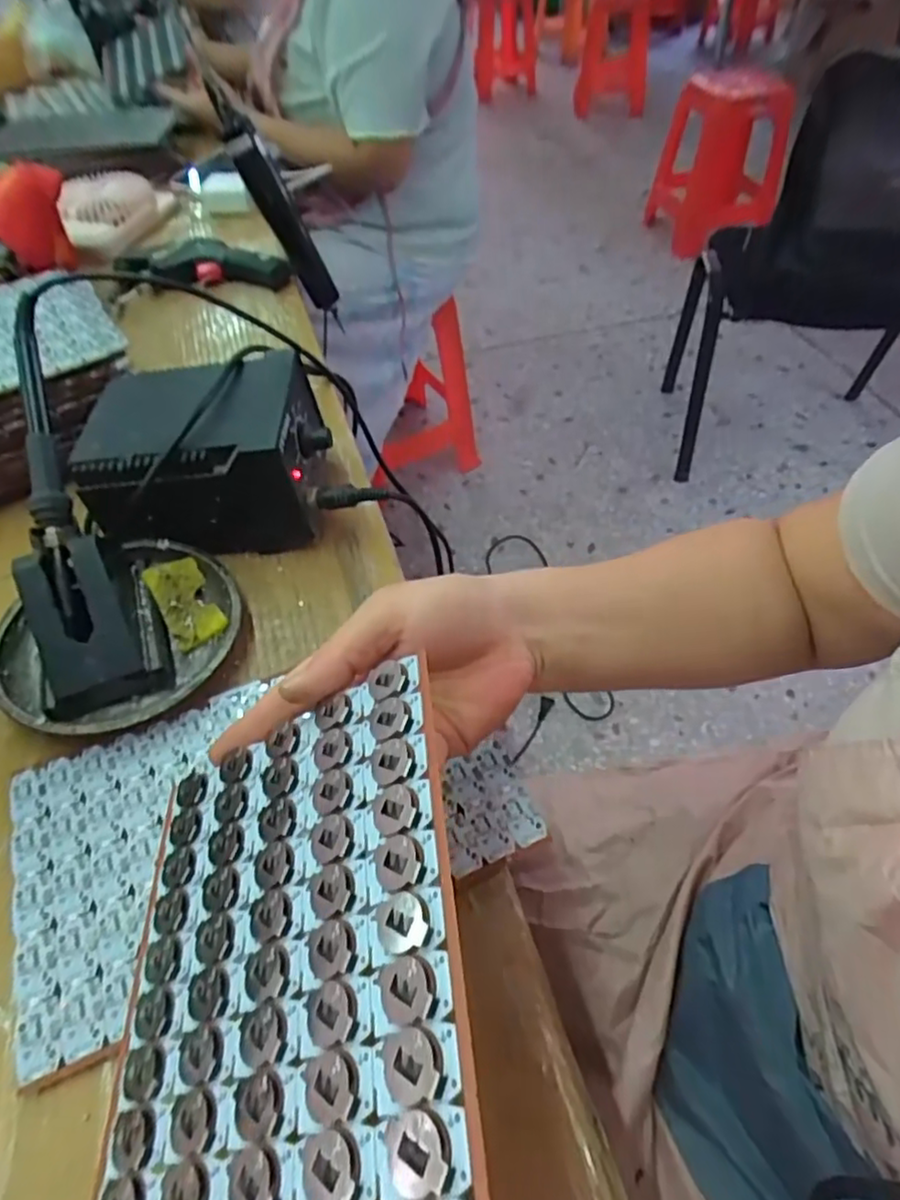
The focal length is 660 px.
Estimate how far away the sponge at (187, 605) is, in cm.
42.4
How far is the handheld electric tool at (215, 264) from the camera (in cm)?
70.8
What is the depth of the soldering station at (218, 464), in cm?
46.3
